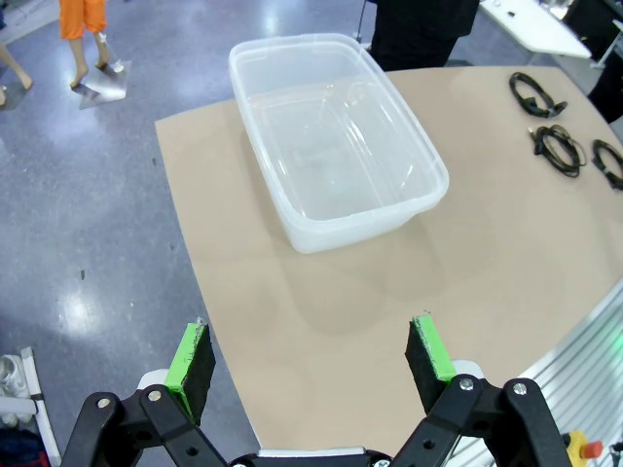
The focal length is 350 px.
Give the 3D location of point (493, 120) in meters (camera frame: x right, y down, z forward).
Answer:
(0.384, -0.252, 0.647)

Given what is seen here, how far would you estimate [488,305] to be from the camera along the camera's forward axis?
467mm

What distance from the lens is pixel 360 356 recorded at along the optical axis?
0.416 m

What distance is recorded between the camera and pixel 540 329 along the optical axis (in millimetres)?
462

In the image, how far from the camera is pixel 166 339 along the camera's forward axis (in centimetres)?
122.9

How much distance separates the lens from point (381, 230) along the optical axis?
47.0 centimetres

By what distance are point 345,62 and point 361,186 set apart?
215mm

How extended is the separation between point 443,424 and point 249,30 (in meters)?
2.510

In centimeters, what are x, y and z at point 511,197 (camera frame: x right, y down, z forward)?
(36.0, -7.5, 56.2)

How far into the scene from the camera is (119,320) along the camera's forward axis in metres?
1.226

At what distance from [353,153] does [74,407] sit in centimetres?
136.1

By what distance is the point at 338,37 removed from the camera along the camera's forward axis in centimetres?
51.0

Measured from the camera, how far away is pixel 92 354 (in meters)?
1.149

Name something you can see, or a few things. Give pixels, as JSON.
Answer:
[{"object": "clear plastic bin", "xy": [337, 135]}]

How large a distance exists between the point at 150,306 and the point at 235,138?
99.1 cm

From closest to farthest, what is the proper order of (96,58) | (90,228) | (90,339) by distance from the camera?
1. (90,339)
2. (90,228)
3. (96,58)

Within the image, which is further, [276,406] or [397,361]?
[397,361]

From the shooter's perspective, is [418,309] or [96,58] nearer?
[418,309]
